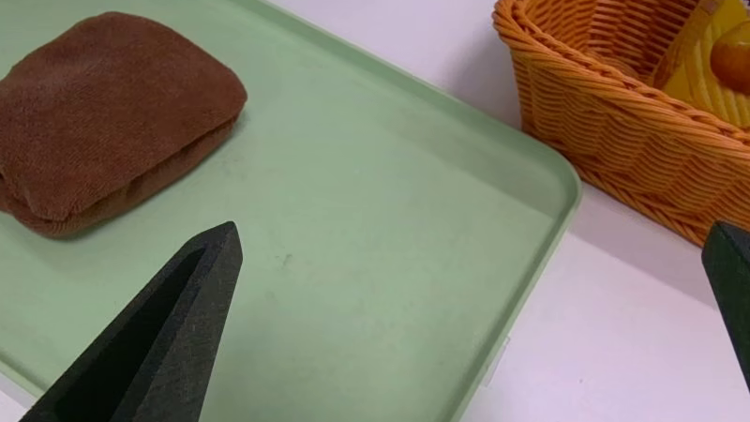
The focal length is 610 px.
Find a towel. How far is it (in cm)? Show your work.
Position in the image: (85, 117)
Edge pixels: (39, 48), (135, 206)
Apparent size = √((135 − 39)² + (206 − 48)²) = 185 px
Actual size ≈ 8.4 cm
Depth = focal length × actual size ÷ apparent size = 610 × 8.4 ÷ 185 = 27.7 cm
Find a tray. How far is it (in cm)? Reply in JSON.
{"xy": [375, 235], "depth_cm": 31.2}
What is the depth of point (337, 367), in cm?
26.5
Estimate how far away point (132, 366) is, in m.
0.08
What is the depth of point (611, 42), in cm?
43.9
